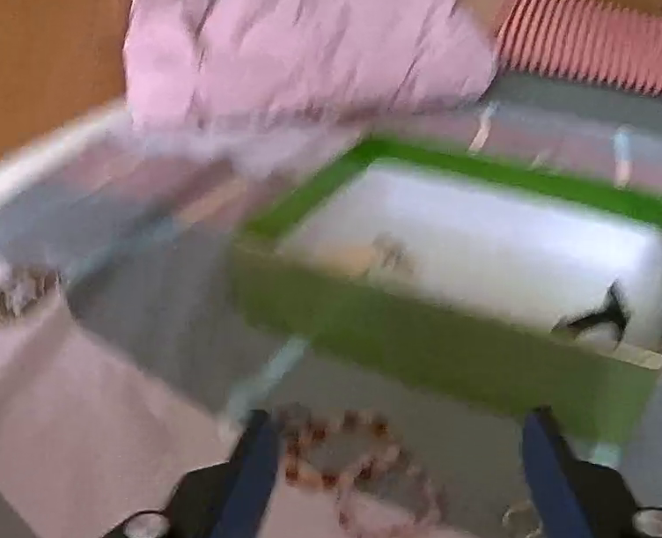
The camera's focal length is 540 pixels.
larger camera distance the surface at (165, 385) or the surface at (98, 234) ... The surface at (98, 234).
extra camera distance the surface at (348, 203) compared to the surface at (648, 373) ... 24.1 centimetres.
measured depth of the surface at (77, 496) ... 26.3 centimetres.
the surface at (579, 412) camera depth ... 26.5 centimetres.
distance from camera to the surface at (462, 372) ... 29.4 centimetres.
